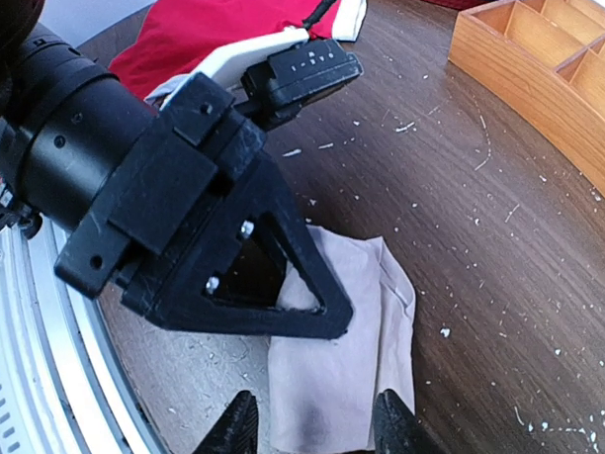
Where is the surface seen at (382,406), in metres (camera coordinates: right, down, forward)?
(0.022, 0.051, 0.085)

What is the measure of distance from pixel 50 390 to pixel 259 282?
157mm

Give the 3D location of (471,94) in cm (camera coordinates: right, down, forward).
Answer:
(13.2, -10.5, 22.8)

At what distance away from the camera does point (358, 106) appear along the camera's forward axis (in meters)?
0.230

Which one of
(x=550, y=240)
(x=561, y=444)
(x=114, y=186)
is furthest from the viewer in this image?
(x=550, y=240)

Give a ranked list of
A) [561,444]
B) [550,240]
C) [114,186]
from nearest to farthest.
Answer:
[114,186] → [561,444] → [550,240]

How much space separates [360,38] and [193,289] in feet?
0.896

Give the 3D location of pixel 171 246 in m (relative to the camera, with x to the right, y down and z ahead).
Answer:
(-0.038, 0.006, 0.092)

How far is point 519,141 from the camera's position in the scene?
20.4cm

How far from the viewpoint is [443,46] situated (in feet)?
0.849

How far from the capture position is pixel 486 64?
0.703 feet

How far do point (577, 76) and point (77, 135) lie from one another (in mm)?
358

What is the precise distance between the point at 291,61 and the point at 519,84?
186mm

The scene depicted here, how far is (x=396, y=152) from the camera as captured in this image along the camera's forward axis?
0.684 ft

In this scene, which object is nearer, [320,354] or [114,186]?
[114,186]

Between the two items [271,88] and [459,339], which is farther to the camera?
[459,339]

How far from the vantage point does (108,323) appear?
17.5cm

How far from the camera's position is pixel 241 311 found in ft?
0.359

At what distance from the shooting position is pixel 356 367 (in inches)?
5.27

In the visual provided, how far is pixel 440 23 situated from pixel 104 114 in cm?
32.6

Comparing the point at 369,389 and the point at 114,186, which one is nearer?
the point at 114,186

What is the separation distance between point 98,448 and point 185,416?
0.064 meters

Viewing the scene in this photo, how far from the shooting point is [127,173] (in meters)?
0.076
